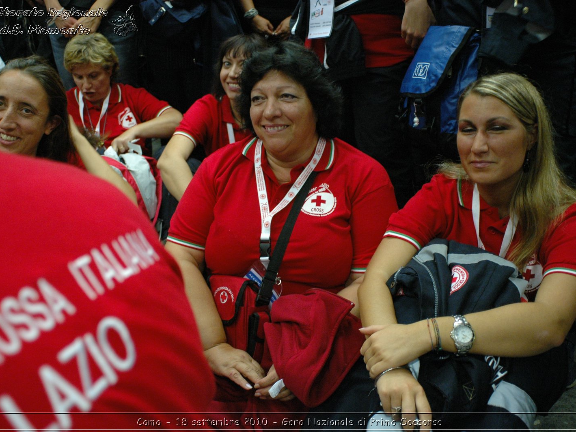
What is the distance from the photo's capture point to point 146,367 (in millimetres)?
653

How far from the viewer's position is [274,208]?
2.15 m

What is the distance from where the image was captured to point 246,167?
230 centimetres

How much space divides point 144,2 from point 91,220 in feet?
10.7

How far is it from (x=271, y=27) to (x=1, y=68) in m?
1.63

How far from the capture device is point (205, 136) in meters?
3.29

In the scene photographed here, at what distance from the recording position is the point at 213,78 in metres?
3.34

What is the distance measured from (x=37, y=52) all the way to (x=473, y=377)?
3765 mm

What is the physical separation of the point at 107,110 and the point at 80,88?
23 centimetres

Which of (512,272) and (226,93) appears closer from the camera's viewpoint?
(512,272)

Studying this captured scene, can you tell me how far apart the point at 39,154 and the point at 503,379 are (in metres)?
2.35

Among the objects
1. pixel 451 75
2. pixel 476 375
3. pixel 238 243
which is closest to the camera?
pixel 476 375

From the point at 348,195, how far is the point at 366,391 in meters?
0.81

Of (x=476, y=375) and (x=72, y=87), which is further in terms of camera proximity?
(x=72, y=87)

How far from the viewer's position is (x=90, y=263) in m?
0.63

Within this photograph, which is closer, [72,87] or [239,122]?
[239,122]

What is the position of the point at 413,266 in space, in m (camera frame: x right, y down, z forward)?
(0.41, 0.16, 1.72)

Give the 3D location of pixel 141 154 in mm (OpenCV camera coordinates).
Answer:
(-947, -401, 3453)

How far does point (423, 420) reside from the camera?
1486 mm

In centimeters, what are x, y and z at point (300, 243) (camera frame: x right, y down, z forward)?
(5, 11, 208)

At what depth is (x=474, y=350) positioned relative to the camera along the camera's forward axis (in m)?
1.58

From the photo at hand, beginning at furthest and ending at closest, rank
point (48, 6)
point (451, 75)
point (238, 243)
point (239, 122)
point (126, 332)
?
point (48, 6)
point (239, 122)
point (451, 75)
point (238, 243)
point (126, 332)

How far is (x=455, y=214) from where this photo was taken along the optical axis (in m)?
2.02
